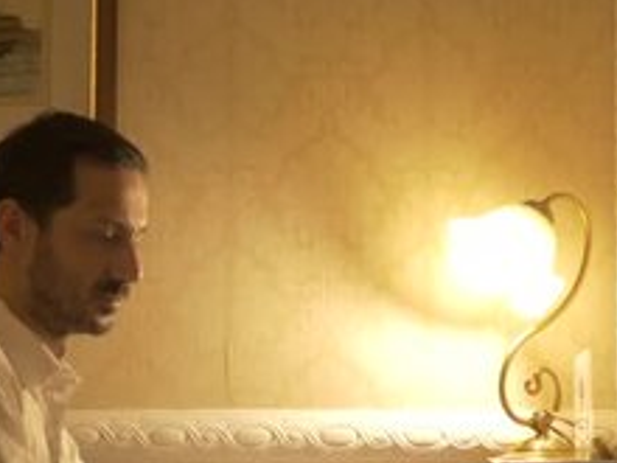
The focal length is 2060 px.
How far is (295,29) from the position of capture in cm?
382

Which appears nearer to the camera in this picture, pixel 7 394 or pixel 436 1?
pixel 7 394

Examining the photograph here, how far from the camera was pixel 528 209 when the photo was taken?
3.58 m

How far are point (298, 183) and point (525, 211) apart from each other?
1.47 ft

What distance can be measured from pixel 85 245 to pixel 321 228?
1.19 m

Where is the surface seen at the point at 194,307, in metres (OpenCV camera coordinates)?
(-0.21, 0.14, 3.75)

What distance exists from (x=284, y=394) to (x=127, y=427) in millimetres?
291

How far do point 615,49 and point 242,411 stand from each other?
3.13 ft

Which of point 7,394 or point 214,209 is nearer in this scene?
point 7,394

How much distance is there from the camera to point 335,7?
3.82 metres

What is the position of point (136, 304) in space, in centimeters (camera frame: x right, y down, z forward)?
(-31, 13, 375)

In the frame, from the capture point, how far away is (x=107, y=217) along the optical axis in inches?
104

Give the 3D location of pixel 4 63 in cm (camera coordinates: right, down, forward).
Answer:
(-56, -31, 379)

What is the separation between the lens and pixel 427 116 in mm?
3806

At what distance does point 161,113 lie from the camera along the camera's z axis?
12.4 feet

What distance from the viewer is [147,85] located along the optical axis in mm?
3799

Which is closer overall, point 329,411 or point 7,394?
point 7,394

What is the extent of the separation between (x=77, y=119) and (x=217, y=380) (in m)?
1.13

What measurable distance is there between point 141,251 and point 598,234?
836mm

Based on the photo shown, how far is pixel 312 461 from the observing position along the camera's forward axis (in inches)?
146

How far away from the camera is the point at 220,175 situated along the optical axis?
149 inches
